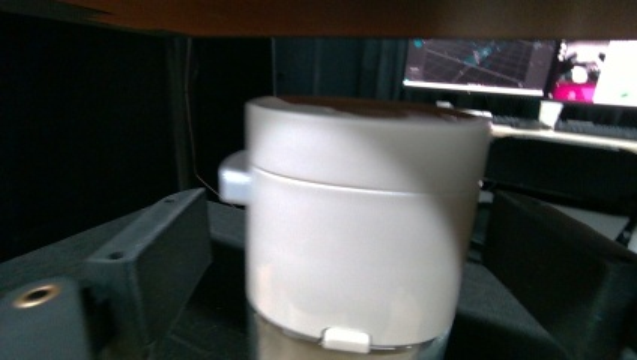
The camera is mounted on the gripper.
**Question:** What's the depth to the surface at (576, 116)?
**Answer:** 133.2 centimetres

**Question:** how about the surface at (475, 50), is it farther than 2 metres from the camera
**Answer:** no

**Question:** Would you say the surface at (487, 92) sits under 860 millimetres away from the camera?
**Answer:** no

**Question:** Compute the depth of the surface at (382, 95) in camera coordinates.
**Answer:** 175.8 centimetres

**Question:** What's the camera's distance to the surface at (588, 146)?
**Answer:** 80.2 centimetres

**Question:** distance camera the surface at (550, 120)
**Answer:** 129.9 centimetres

